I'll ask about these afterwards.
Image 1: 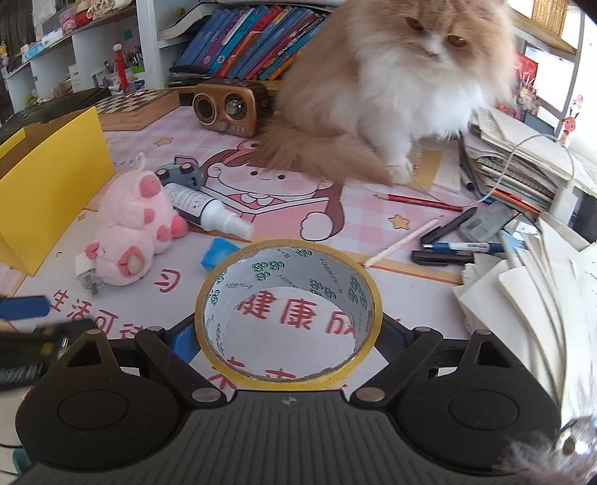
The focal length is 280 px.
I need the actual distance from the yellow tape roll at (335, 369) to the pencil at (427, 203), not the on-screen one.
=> approx 0.287 metres
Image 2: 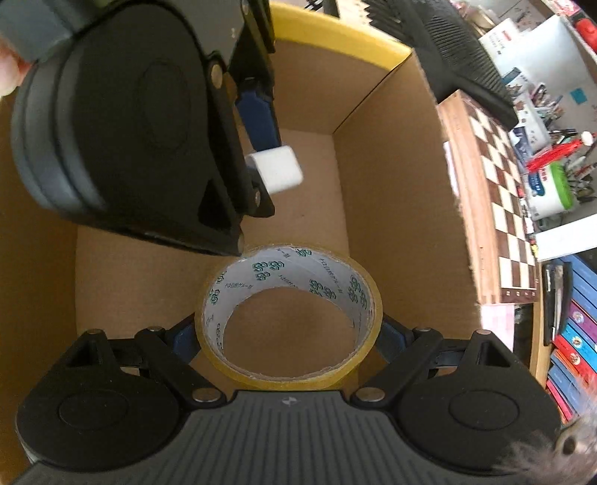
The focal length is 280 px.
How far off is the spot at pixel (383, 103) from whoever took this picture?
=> That's 0.164 metres.
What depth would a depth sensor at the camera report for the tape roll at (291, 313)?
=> It's 0.191 metres away.
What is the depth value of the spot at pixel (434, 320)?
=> 0.132 metres from the camera.
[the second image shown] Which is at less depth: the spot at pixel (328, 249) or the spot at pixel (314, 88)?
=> The spot at pixel (328, 249) sits closer.
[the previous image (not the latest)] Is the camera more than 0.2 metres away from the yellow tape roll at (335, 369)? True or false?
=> False
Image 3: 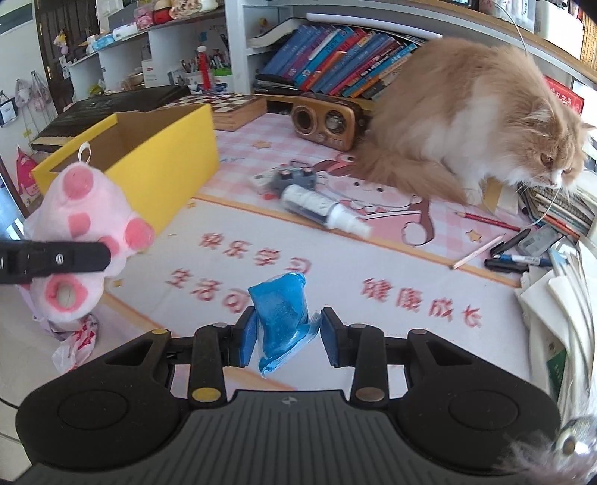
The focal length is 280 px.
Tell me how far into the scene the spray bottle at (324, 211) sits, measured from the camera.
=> The camera is 0.317 metres from the spray bottle at (324, 211).
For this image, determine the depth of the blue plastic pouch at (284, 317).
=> The camera is 0.131 metres from the blue plastic pouch at (284, 317).
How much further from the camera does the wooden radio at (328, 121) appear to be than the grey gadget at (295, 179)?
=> Around 0.096 metres, I think.
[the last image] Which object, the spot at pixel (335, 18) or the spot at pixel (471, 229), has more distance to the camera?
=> The spot at pixel (335, 18) is further away.
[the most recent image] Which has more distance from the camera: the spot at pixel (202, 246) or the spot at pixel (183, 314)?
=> The spot at pixel (202, 246) is more distant.
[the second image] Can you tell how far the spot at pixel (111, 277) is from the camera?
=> It's 0.156 metres away.
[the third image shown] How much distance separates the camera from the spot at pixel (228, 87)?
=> Around 0.715 metres.
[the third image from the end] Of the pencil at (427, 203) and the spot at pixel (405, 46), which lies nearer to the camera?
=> Going with the spot at pixel (405, 46).
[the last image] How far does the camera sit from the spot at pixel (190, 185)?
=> That's 0.381 metres.
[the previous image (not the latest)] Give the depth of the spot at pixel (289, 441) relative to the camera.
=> Approximately 0.043 metres.
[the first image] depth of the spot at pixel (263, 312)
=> Approximately 0.218 metres.
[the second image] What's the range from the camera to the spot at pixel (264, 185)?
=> Roughly 0.142 metres from the viewpoint.
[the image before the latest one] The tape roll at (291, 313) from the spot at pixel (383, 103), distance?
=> I get 0.160 metres.
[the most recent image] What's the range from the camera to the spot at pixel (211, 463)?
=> 0.036 metres from the camera.
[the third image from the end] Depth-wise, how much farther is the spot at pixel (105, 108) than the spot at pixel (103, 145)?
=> 0.170 metres more distance.
